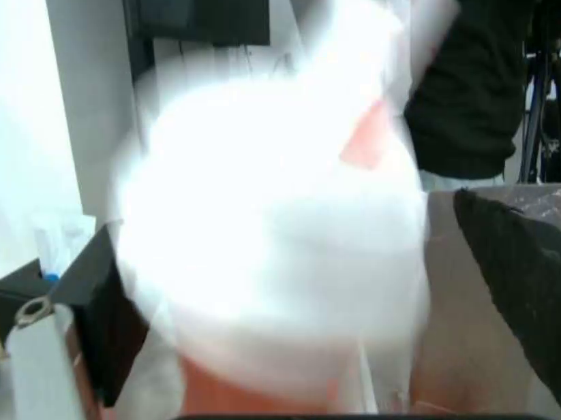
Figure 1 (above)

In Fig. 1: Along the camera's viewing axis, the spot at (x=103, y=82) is 75.1 centimetres out.
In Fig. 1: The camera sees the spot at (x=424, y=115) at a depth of 93.8 centimetres.
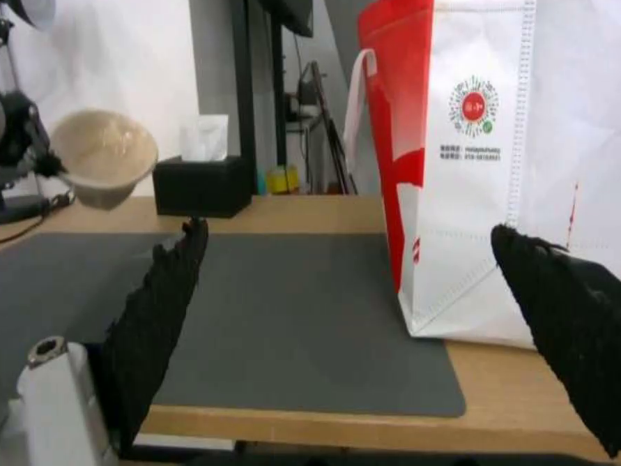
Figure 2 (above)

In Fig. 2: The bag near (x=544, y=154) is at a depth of 32.5 centimetres.
